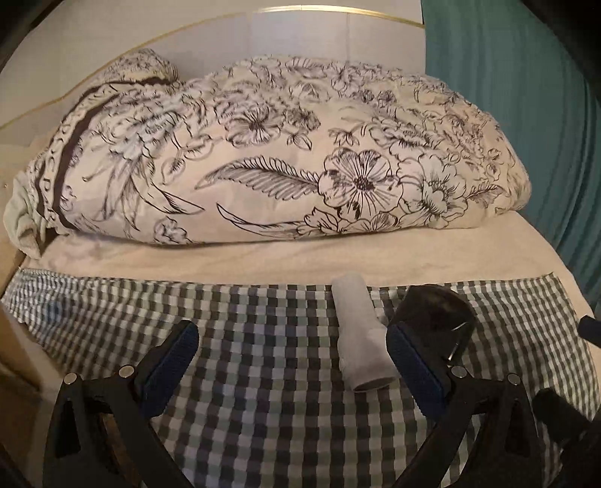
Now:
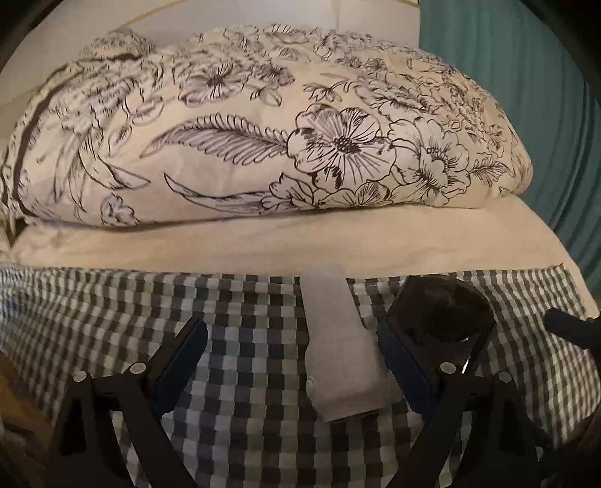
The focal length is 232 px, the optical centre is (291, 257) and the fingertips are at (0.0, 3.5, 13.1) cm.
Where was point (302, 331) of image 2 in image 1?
[333, 326]
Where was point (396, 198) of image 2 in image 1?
[403, 224]
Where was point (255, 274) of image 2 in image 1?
[295, 284]
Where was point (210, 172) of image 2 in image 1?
[257, 204]
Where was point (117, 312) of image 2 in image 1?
[176, 316]
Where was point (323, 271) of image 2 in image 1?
[349, 282]
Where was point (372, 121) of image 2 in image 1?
[384, 162]
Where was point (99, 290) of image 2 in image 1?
[158, 298]
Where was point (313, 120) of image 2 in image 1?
[338, 163]
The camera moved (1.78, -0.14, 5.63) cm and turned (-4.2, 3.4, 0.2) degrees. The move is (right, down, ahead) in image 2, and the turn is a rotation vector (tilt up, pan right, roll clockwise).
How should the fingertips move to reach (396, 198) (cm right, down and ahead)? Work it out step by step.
In image 1: (403, 224)
Lens distortion: too large to triangulate
Depth ~ 22.5 cm
Right of the camera ~ 11.3 cm
Down from the camera ~ -6.4 cm
From the fingertips = (right, down, depth) - fingertips = (11.3, -6.4, 22.5) - (0.0, 3.5, 13.1) = (11.3, -9.9, 9.4) cm
Would closing now pinch that exact spot? no
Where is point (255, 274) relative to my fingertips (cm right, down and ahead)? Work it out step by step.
In image 1: (295, 284)
Lens distortion: small
With the camera's turn undone = (295, 284) rotated by (4.2, -3.4, -0.2) degrees = (281, 267)
Parallax in x = 281 - 255 = 26 px
Pixels from centre = 281 - 291 = -10 px
Depth = (focal length * move right - pixels from centre * move ahead) / parallax = (232 * 1.78 - (-10) * 5.63) / 26 = (412.96 - (-56.3)) / 26 = 469.26 / 26 = 18.0 cm
Right of the camera = (x - centre x) * depth / focal length = (255 - 291) * 18.0 / 232 = -2.8 cm
Down from the camera = (y - centre y) * depth / focal length = (274 - 257) * 18.0 / 232 = 1.3 cm
From the fingertips = (right, down, depth) - fingertips = (-2.8, 1.3, 18.0) - (0.0, 3.5, 13.1) = (-2.8, -2.2, 4.9) cm
Would closing now pinch that exact spot? no
